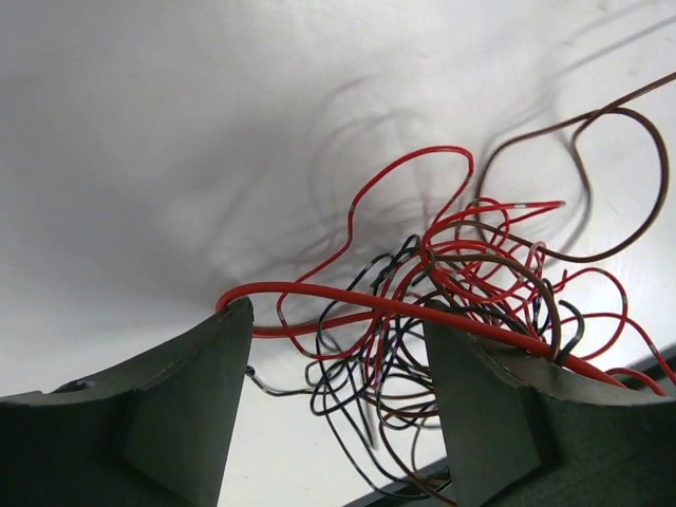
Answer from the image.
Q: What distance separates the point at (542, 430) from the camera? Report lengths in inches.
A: It's 2.4 in away.
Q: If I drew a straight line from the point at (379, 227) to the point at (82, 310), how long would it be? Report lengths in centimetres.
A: 10.1 cm
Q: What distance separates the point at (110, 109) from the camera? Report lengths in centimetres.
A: The point at (110, 109) sits about 10.2 cm away.
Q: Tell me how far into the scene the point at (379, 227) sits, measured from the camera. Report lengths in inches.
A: It's about 5.7 in away.
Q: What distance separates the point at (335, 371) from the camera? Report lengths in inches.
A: Roughly 7.3 in.
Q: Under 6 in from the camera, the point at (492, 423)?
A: yes
